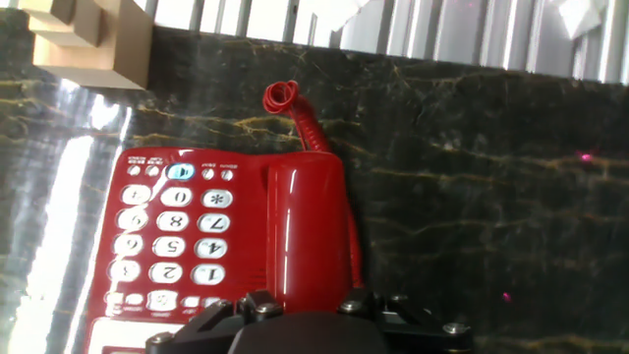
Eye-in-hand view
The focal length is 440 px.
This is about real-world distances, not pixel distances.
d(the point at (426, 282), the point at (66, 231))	29.7 cm.
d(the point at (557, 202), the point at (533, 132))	6.0 cm.
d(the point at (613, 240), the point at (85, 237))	42.9 cm.
